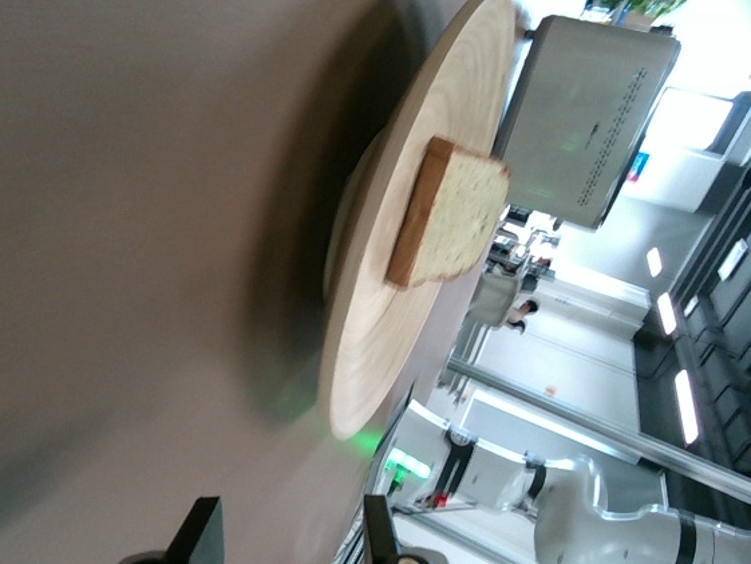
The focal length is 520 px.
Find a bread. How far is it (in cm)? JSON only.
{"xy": [458, 201], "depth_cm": 34.7}
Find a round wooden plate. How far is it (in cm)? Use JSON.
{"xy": [458, 93], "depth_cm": 34.0}
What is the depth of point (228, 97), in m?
0.178
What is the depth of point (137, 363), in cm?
18.9
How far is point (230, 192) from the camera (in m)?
0.202
